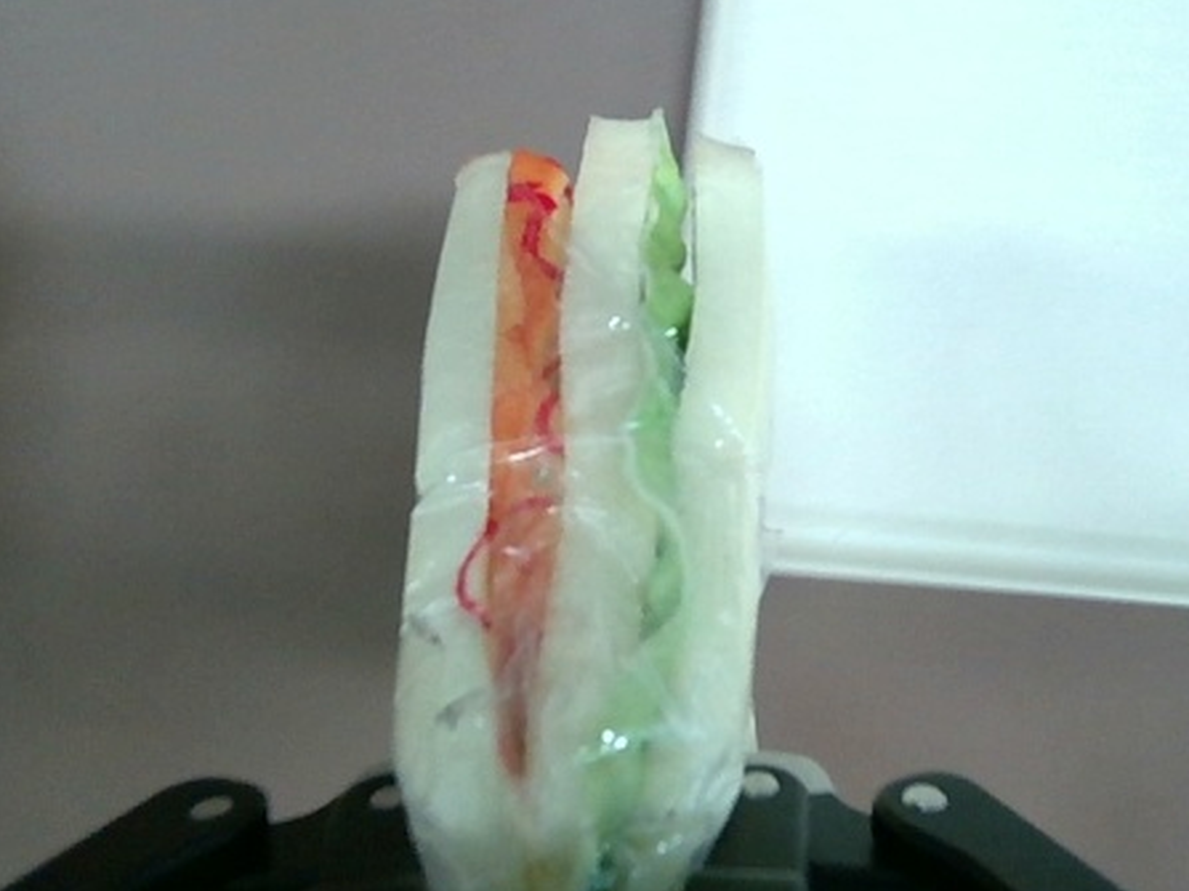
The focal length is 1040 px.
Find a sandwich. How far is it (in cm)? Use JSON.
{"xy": [575, 730], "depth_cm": 9.3}
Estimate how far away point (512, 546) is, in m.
0.102
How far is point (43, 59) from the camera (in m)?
0.299
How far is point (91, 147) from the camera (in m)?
0.304
